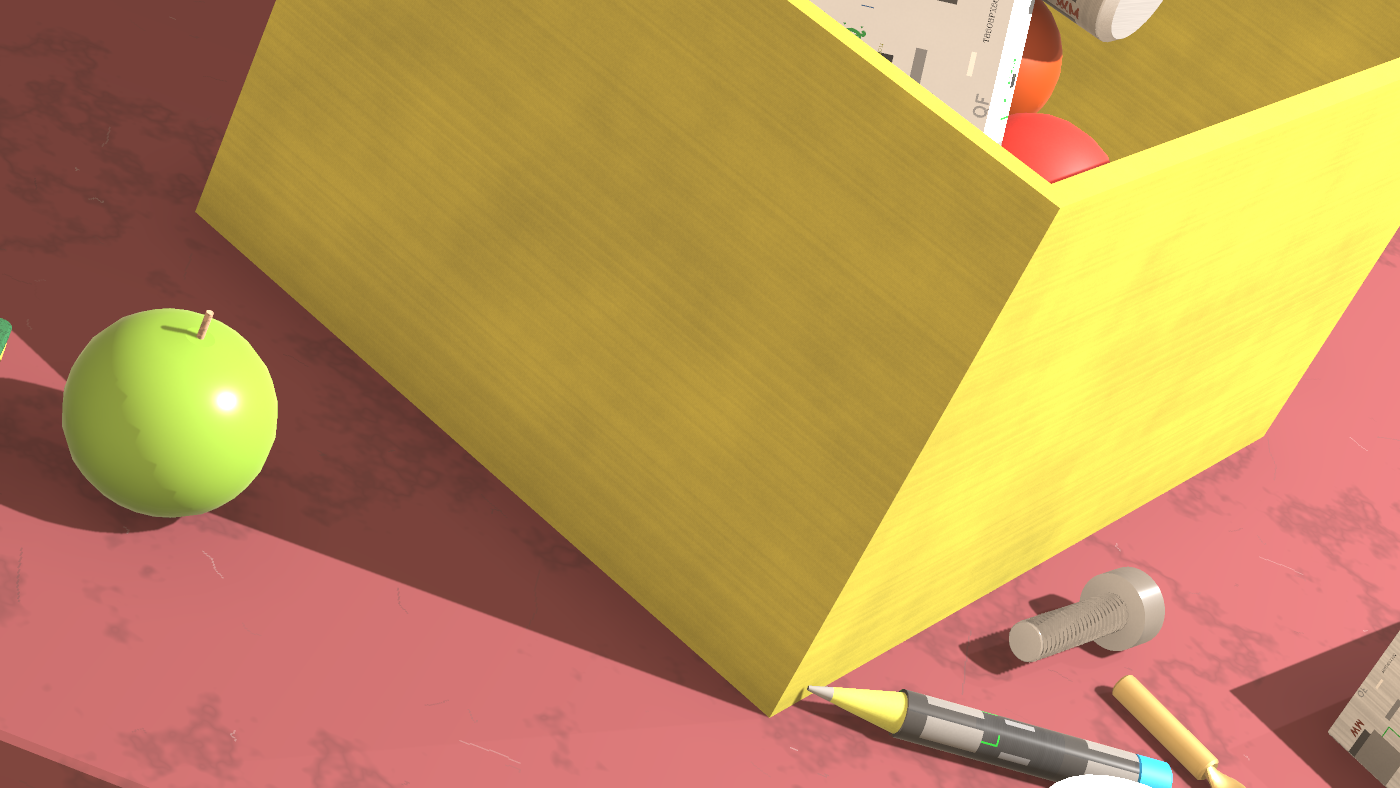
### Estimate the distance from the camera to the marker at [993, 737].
1032mm

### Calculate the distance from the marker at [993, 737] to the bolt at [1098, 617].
97mm

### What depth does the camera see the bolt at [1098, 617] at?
1108mm

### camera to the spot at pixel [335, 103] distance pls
1064mm

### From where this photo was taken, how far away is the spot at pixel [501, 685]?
968mm

